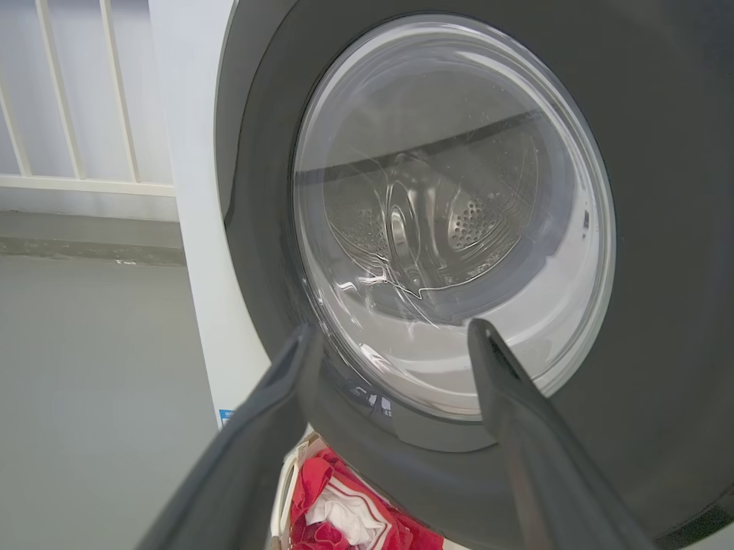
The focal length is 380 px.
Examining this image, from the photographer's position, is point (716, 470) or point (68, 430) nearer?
point (716, 470)

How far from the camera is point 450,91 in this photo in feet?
1.238

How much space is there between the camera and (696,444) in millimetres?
166

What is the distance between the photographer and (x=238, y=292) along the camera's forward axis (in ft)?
1.538

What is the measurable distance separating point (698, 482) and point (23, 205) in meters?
1.774

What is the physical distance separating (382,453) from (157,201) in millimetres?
1256

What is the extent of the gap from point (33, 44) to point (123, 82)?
0.246 m

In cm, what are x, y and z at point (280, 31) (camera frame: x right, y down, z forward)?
(-7.2, -20.2, 31.4)

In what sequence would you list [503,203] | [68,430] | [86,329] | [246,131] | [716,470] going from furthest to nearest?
[86,329] > [68,430] > [503,203] > [246,131] > [716,470]

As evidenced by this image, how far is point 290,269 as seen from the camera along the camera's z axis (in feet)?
1.411

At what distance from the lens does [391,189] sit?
1.465ft

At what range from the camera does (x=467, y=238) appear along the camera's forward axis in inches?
18.44

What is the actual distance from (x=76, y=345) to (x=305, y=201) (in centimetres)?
75.9

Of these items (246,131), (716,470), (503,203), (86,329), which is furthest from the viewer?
(86,329)

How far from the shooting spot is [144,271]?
1.178m

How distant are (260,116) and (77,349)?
786 millimetres

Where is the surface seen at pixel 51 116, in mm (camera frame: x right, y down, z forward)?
(-921, -464, 1146)

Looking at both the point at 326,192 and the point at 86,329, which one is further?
the point at 86,329

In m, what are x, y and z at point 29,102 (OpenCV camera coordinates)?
(-0.974, -0.498, 1.128)

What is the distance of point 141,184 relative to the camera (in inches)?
48.24

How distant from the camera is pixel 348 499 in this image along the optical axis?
45.3 cm

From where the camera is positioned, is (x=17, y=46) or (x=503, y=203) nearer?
(x=503, y=203)

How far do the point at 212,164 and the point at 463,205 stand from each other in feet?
0.917
